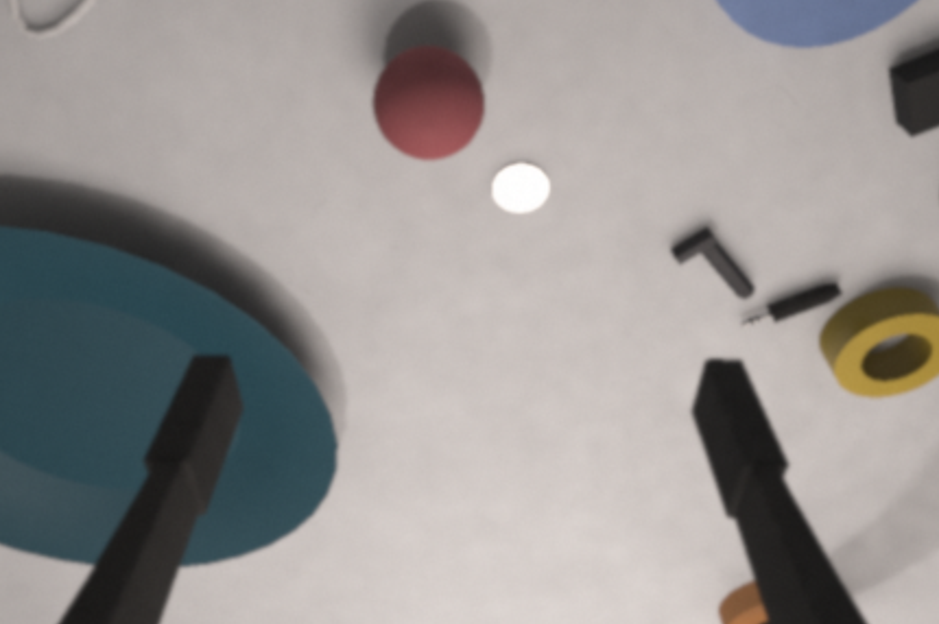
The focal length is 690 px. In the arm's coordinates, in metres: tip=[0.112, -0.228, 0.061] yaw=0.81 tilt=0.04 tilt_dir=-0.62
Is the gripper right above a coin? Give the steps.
Coin: at (520, 186)
Spot straight below the gripper: (468, 109)
Offset right in the image ≈ 0.023 m
Offset up in the image ≈ -0.050 m
Image right, in the arm's axes = (cos(yaw), sin(yaw)) = (cos(0.81), sin(0.81)) = (0.689, 0.724)
Image up, in the arm's axes = (-sin(yaw), cos(yaw)) = (-0.724, 0.689)
Move = offset right × image right + offset up × image up = 0.023 × (0.689, 0.724) + (-0.050) × (-0.724, 0.689) = (0.052, -0.018) m
Target = tip + move = (0.112, -0.228) + (0.052, -0.018) = (0.164, -0.246) m
Distance to move = √(0.052² + (-0.018)²) = 0.055 m
Lined up (within 0.02 m)? 0.055 ≥ 0.02, so no
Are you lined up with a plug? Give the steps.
Plug: at (798, 304)
Spot straight below the gripper: (468, 109)
Offset right in the image ≈ 0.154 m
Offset up in the image ≈ -0.108 m
Image right, in the arm's axes = (cos(yaw), sin(yaw)) = (cos(0.81), sin(0.81)) = (0.689, 0.724)
Image up, in the arm's axes = (-sin(yaw), cos(yaw)) = (-0.724, 0.689)
Move = offset right × image right + offset up × image up = 0.154 × (0.689, 0.724) + (-0.108) × (-0.724, 0.689) = (0.184, 0.037) m
Target = tip + move = (0.112, -0.228) + (0.184, 0.037) = (0.296, -0.191) m
Distance to move = √(0.184² + 0.037²) = 0.188 m
Lined up (within 0.02 m)? 0.188 ≥ 0.02, so no
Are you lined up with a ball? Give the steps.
Ball: at (429, 103)
Spot straight below the gripper: (468, 109)
Offset right in the image ≈ -0.013 m
Offset up in the image ≈ 0.005 m
Image right, in the arm's axes = (cos(yaw), sin(yaw)) = (cos(0.81), sin(0.81)) = (0.689, 0.724)
Image up, in the arm's axes = (-sin(yaw), cos(yaw)) = (-0.724, 0.689)
Move = offset right × image right + offset up × image up = -0.013 × (0.689, 0.724) + 0.005 × (-0.724, 0.689) = (-0.013, -0.006) m
Target = tip + move = (0.112, -0.228) + (-0.013, -0.006) = (0.099, -0.234) m
Distance to move = √((-0.013)² + (-0.006)²) = 0.014 m
Lined up (within 0.02 m)? 0.014 < 0.02, so yes
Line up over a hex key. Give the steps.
Hex key: at (715, 258)
Spot straight below the gripper: (468, 109)
Offset right in the image ≈ 0.109 m
Offset up in the image ≈ -0.083 m
Image right, in the arm's axes = (cos(yaw), sin(yaw)) = (cos(0.81), sin(0.81)) = (0.689, 0.724)
Image up, in the arm's axes = (-sin(yaw), cos(yaw)) = (-0.724, 0.689)
Move = offset right × image right + offset up × image up = 0.109 × (0.689, 0.724) + (-0.083) × (-0.724, 0.689) = (0.135, 0.022) m
Target = tip + move = (0.112, -0.228) + (0.135, 0.022) = (0.247, -0.206) m
Distance to move = √(0.135² + 0.022²) = 0.137 m
Lined up before moving (within 0.02 m)? 0.137 ≥ 0.02, so no
